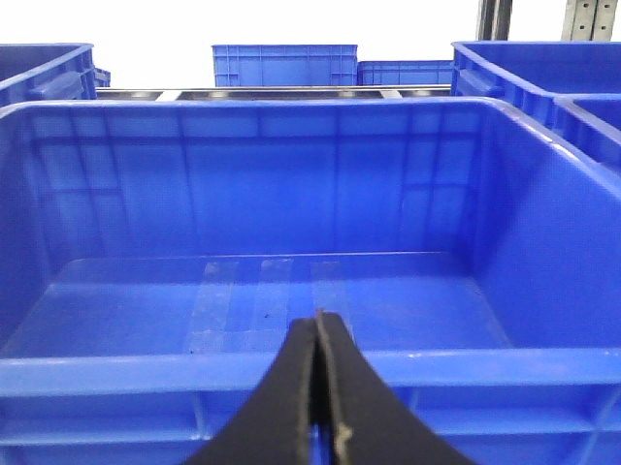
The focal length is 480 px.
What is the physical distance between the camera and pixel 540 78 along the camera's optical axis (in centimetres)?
77.0

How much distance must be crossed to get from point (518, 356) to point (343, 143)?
30.5 cm

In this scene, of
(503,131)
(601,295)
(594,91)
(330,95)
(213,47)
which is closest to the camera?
(601,295)

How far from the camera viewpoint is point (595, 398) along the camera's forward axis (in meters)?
0.159

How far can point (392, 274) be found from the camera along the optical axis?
464 millimetres

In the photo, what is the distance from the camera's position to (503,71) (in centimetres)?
55.3

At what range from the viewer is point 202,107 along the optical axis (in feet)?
1.363

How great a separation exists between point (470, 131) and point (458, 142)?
0.014 m

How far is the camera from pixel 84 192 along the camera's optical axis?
45.1 cm

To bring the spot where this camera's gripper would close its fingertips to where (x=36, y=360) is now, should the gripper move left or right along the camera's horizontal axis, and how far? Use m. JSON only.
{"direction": "left", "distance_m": 0.091}

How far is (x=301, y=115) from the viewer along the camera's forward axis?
1.384ft

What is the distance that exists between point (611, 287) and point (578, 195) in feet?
0.197

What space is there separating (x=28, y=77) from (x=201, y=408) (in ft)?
1.662

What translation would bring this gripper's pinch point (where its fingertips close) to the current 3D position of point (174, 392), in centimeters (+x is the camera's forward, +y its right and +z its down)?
(3.7, -4.5, 2.3)

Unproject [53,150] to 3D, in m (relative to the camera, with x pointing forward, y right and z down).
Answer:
(0.431, -0.227, -0.063)

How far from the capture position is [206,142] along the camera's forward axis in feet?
1.412

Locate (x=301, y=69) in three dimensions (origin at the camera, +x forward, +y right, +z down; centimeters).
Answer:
(148.9, -2.0, -47.4)

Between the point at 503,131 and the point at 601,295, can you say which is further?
the point at 503,131

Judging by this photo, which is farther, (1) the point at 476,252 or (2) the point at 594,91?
(2) the point at 594,91

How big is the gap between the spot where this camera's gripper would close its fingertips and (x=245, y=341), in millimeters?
289

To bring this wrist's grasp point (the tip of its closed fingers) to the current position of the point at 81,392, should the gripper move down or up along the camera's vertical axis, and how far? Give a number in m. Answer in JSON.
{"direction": "down", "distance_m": 0.020}

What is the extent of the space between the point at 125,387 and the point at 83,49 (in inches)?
25.89

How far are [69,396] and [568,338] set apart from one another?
0.944 ft

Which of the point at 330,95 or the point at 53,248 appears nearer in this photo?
the point at 53,248

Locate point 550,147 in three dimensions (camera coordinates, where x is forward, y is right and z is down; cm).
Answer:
(32.7, 16.5, -5.0)

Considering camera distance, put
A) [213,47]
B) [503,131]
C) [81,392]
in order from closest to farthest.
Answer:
1. [81,392]
2. [503,131]
3. [213,47]

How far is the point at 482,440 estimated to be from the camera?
17.2cm
